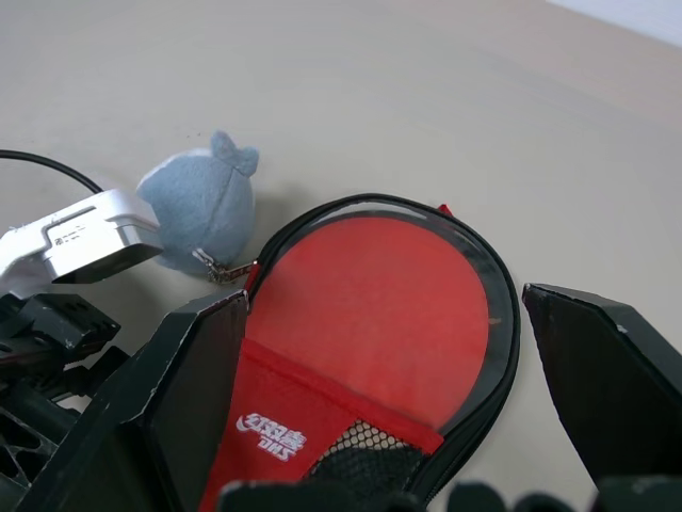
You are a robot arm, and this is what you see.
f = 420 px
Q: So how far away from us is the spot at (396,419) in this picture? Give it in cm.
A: 22.4 centimeters.
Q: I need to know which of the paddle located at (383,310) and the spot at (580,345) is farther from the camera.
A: The paddle located at (383,310).
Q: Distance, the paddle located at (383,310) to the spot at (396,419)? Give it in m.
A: 0.067 meters.
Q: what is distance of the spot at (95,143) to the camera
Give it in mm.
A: 345 millimeters.
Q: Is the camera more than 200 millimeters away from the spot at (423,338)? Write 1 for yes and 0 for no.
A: 1
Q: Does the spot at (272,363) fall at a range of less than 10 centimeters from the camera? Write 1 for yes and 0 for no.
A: 0
